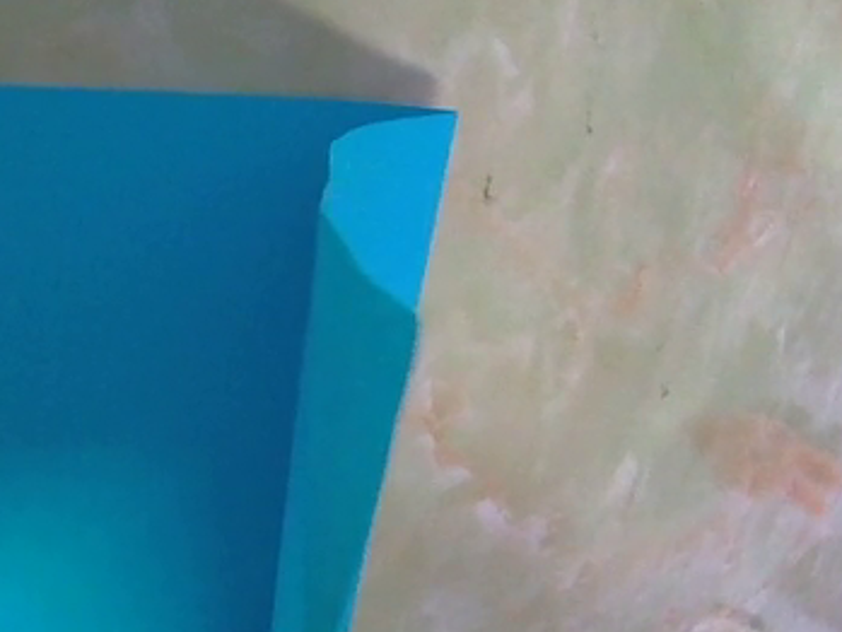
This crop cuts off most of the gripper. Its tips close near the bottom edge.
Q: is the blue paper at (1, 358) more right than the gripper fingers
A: no
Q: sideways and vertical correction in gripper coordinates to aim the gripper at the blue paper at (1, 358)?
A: 3.3 cm left and 2.0 cm up.
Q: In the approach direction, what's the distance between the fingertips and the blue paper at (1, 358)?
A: 1.9 cm forward.
